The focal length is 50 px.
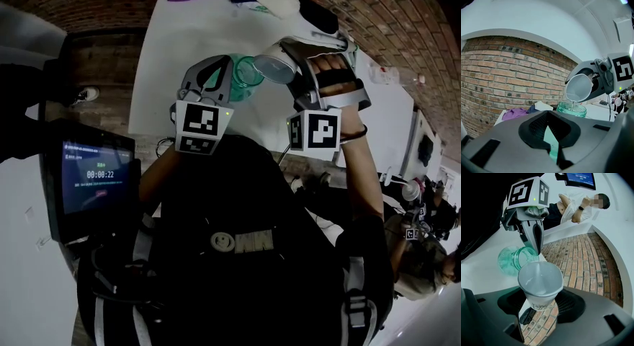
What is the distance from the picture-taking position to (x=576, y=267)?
1.583 ft

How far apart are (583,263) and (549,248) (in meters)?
0.722

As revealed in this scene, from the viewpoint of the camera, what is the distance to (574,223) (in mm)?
862

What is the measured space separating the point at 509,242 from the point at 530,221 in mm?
269

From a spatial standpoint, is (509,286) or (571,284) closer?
(509,286)

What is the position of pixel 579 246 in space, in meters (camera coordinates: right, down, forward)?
(0.467, -0.189, 0.695)

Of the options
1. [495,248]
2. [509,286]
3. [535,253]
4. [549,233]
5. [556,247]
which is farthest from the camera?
[549,233]

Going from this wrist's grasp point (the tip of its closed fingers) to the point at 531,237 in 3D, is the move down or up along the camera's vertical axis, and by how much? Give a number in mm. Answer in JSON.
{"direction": "up", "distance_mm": 102}

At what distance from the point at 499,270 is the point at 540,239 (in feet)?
0.923

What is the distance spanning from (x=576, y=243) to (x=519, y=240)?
0.810 m

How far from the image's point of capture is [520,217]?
0.229 feet

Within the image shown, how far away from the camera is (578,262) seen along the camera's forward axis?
52.0 centimetres

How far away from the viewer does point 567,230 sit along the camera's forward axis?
38.79 inches

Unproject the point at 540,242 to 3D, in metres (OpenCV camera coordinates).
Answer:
(-0.019, -0.045, 0.127)

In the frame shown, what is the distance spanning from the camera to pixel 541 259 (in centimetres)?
49.7

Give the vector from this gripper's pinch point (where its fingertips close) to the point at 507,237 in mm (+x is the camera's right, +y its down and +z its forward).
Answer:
(-229, -198, 145)

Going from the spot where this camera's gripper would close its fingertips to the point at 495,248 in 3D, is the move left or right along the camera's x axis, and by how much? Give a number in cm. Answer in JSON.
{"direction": "left", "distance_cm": 26.0}

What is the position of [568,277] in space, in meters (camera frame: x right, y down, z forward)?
(0.197, 0.164, 0.456)

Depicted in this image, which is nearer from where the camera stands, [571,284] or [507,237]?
[507,237]

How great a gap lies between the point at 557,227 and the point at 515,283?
1.277 metres

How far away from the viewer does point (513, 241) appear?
0.282 metres

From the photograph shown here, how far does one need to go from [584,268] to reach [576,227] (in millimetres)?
869

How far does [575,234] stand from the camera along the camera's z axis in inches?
37.93

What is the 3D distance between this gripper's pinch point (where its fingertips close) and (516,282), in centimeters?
26.5

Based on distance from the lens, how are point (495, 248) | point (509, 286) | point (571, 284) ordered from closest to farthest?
point (495, 248) < point (509, 286) < point (571, 284)

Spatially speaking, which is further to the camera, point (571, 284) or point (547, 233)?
point (547, 233)

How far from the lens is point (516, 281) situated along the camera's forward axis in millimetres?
279
